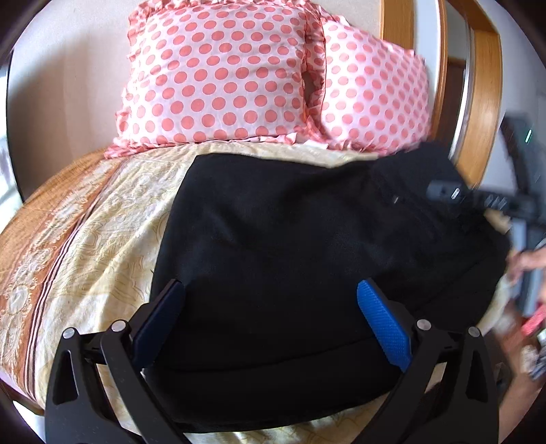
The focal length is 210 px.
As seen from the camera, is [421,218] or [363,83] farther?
[363,83]

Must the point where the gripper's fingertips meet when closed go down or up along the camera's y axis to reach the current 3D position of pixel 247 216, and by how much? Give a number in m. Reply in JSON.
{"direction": "up", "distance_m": 0.040}

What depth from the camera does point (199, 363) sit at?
0.081 metres

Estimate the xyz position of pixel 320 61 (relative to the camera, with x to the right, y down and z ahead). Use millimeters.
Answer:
(128, -433, 428)

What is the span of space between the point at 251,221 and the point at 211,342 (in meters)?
0.091

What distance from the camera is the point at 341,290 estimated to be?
119 millimetres

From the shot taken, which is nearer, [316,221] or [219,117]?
[316,221]

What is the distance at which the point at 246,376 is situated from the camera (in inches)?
3.13

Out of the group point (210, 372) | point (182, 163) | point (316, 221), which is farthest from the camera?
point (182, 163)

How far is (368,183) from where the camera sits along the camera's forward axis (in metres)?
0.224

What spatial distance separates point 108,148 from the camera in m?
0.372

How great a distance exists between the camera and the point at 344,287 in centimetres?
12.1

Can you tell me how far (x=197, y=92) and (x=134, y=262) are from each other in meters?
0.379

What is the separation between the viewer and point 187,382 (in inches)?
2.78

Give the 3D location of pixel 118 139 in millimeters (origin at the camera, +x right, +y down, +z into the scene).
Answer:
(-388, -211, 391)

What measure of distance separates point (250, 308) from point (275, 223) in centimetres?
6.9

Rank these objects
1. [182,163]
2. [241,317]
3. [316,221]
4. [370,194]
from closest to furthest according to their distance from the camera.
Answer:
[241,317]
[316,221]
[370,194]
[182,163]

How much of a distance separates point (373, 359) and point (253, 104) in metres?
0.455

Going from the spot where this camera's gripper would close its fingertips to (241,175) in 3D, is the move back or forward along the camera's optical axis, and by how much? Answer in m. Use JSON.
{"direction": "forward", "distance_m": 0.071}

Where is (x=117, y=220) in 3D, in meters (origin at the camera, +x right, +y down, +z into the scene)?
(-0.162, -0.003, 0.175)

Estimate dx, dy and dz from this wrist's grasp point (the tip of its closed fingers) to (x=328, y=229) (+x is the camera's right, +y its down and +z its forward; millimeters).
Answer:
(43, -30, 27)

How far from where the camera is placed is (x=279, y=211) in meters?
0.166

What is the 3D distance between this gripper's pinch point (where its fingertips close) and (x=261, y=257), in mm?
15

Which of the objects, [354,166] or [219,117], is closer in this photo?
[354,166]

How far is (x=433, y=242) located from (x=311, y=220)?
4.58 inches

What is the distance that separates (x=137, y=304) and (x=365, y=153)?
51.6 centimetres

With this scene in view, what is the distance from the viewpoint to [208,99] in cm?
36.5
